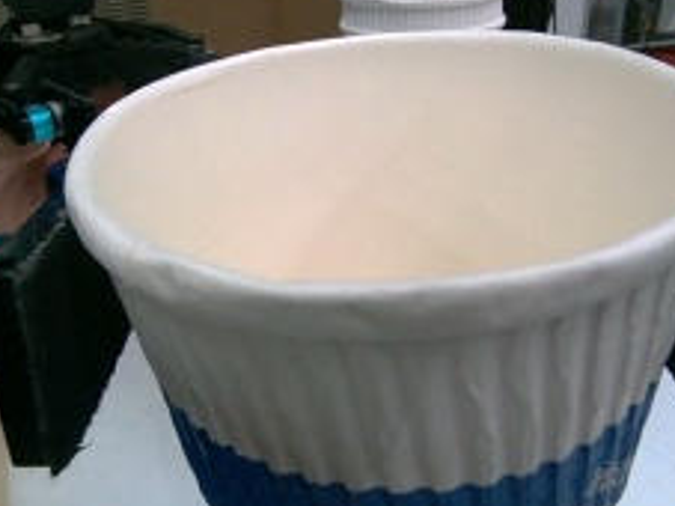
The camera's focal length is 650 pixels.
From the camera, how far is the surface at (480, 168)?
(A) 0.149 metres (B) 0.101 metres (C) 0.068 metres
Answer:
B
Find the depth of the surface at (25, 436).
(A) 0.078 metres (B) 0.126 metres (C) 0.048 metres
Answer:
A
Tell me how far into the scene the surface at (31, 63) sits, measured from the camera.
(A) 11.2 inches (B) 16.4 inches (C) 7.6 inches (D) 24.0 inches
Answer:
A
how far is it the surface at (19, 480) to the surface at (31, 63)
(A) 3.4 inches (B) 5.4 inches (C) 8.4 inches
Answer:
C
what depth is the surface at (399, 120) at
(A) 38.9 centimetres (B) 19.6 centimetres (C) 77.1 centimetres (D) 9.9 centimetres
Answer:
D
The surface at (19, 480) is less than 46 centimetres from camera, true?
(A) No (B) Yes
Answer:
B
